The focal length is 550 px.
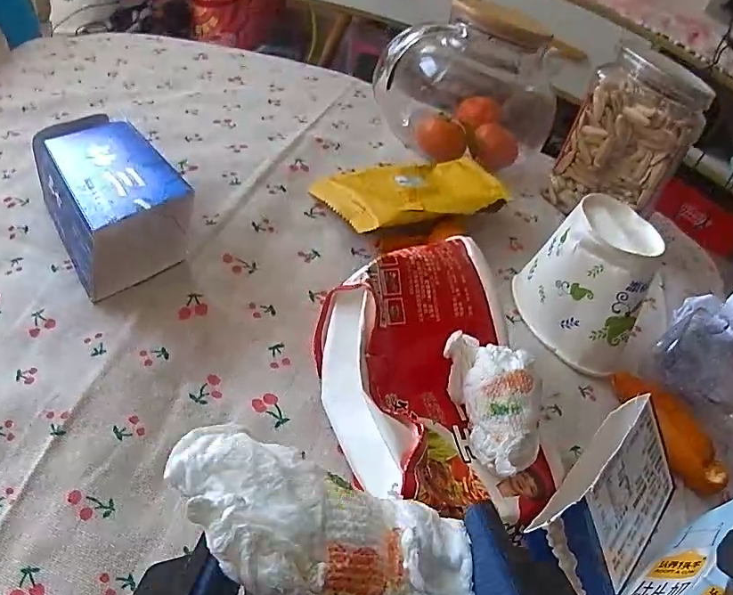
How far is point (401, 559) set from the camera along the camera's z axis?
3.79 inches

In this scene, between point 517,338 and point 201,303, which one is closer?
point 201,303

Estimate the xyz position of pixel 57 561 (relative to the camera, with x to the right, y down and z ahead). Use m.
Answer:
(-0.114, 0.093, 0.161)

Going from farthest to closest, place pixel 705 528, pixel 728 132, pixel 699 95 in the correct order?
pixel 728 132 > pixel 699 95 > pixel 705 528

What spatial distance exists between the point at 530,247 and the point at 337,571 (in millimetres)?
322

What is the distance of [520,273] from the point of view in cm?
33.7

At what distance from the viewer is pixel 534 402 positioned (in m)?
0.202

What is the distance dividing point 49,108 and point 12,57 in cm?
17.7

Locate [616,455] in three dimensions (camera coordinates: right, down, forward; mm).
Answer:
(104, 62, 203)

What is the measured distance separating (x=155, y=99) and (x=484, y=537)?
42.7 cm

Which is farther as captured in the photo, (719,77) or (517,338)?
(719,77)

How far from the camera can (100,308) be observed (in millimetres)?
248

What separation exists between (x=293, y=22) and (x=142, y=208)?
4.125ft

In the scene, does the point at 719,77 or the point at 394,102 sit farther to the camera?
the point at 719,77

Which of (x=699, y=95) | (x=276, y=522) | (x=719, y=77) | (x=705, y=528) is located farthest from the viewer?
(x=719, y=77)

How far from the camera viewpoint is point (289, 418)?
23.5 centimetres

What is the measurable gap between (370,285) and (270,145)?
21.9 cm

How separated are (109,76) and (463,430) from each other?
0.434m

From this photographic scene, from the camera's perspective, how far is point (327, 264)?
12.35 inches

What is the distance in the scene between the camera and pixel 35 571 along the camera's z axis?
0.155 metres

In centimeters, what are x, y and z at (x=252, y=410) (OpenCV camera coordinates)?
(-5.0, 4.9, 23.3)

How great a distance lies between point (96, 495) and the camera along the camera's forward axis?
0.603 feet

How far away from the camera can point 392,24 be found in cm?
113.7
